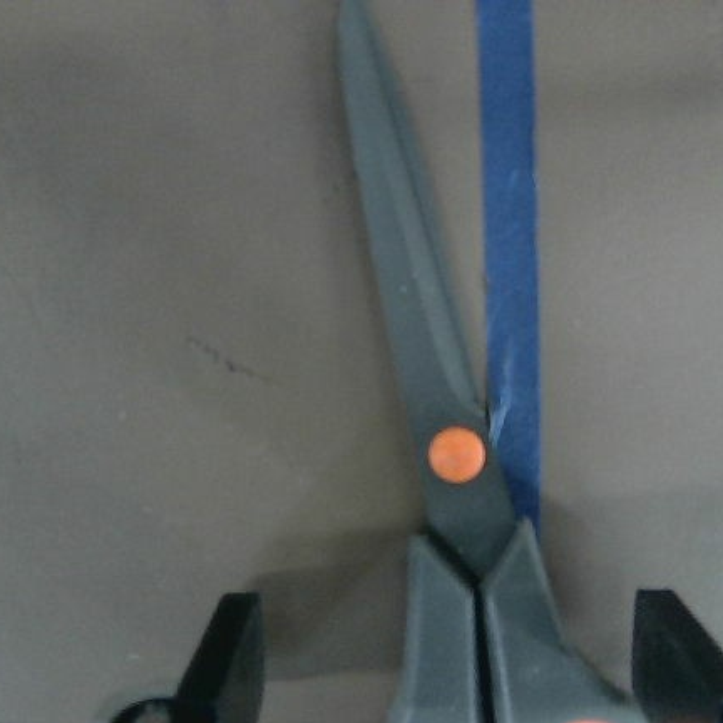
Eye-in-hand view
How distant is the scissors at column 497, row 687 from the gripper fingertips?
0.020 m

